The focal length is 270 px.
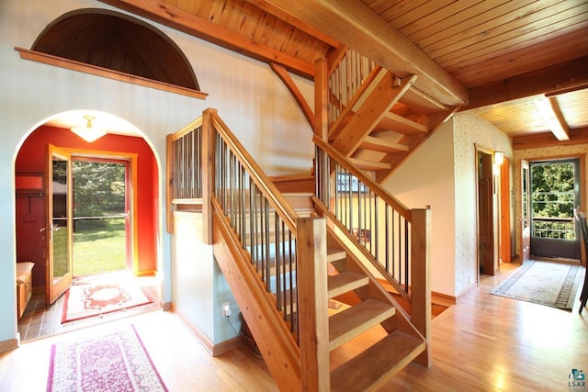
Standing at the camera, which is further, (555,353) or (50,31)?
(50,31)

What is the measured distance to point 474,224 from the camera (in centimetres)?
395

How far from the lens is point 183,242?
2922 millimetres

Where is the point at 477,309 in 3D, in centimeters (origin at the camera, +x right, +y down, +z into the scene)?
(217, 135, 319)

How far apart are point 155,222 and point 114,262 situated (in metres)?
1.64

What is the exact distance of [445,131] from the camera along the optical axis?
11.7 ft

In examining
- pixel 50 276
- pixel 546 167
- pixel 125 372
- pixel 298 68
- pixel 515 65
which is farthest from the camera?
pixel 546 167

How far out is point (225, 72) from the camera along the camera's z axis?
3.78 meters

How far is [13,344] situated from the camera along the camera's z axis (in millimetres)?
2365

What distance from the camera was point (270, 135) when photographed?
4.24 m

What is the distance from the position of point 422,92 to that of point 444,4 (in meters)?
1.04

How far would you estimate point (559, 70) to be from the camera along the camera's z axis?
2.58m

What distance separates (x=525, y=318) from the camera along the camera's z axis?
292 cm

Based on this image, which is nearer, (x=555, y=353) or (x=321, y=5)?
(x=321, y=5)

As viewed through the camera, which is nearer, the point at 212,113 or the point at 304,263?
the point at 304,263

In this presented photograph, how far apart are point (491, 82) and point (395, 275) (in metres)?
2.73

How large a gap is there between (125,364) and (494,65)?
168 inches

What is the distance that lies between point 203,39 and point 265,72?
1.02 metres

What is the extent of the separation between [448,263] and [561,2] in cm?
279

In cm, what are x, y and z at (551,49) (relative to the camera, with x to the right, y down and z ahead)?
(222, -127, 233)

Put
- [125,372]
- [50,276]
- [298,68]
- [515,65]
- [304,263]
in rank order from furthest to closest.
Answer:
1. [298,68]
2. [50,276]
3. [515,65]
4. [125,372]
5. [304,263]

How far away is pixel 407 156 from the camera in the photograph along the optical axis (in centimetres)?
352

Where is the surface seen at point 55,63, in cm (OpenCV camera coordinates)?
(-227, -126, 257)
